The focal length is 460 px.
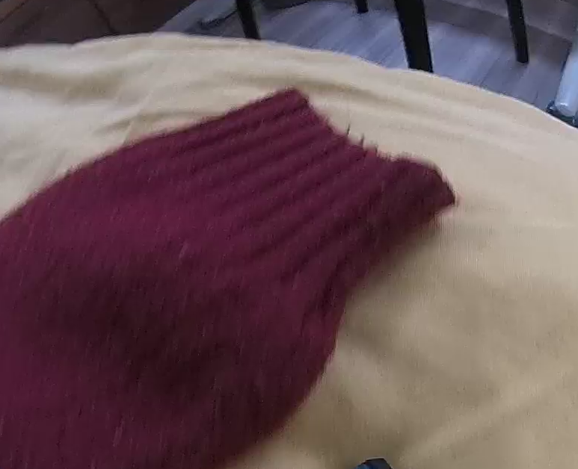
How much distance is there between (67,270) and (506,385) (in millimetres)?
157

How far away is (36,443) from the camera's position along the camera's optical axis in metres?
0.13

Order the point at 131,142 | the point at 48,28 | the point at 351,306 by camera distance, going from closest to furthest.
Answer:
the point at 351,306 → the point at 131,142 → the point at 48,28

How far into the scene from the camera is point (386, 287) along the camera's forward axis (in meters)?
0.14

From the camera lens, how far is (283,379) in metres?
0.13

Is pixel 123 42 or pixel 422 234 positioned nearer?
pixel 422 234

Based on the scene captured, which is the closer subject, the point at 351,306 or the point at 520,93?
the point at 351,306

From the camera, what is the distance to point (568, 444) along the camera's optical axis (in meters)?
0.10

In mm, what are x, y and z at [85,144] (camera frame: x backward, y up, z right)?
(-238, 54, -109)

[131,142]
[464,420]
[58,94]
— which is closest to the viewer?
[464,420]

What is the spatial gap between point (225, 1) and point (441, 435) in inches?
68.56

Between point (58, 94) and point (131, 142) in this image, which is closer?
point (131, 142)

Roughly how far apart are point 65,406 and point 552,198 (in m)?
0.19

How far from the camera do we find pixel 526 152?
0.17 meters

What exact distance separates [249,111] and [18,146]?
0.558ft

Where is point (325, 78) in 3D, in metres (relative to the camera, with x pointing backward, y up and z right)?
(-0.224, 0.079, 0.021)

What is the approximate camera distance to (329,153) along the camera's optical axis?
0.592 ft

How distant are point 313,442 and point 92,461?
70mm

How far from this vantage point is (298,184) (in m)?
0.17

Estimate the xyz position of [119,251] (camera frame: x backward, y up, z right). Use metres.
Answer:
(-0.157, -0.005, -0.060)

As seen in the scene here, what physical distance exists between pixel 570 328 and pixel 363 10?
1394mm

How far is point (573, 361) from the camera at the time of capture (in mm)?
117

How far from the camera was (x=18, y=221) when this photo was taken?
0.20 m
